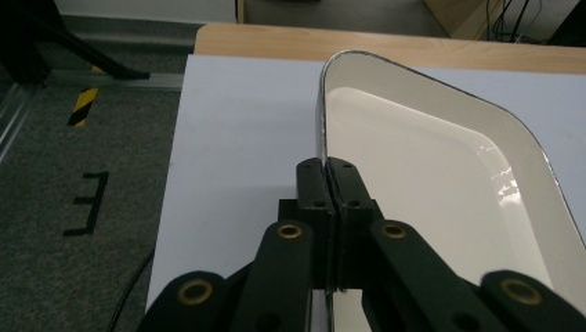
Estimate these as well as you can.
Input: which one is more distant the surface at (277, 255) or the surface at (427, 143)
Return JSON.
Output: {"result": "surface at (427, 143)"}
Input: Of the surface at (318, 71) and the surface at (144, 49), which one is farther from the camera? Return JSON.
Output: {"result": "surface at (144, 49)"}
Input: Which is at a greater distance from the camera, the surface at (162, 65) or the surface at (451, 35)? Return JSON.
Output: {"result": "surface at (451, 35)"}
Input: Compute the depth of the surface at (514, 194) in camera coordinates. In millimetres, please. Return JSON.
Output: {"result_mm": 223}
Input: What's the straight distance from the surface at (162, 65) over to the surface at (318, 71)? In millimetres, please. Return JSON.
Output: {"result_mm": 1113}
Input: Could you tell me how far apart the surface at (514, 194) and the surface at (451, 35) really are? In millimetres, please. Return JSON.
Output: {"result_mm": 1699}
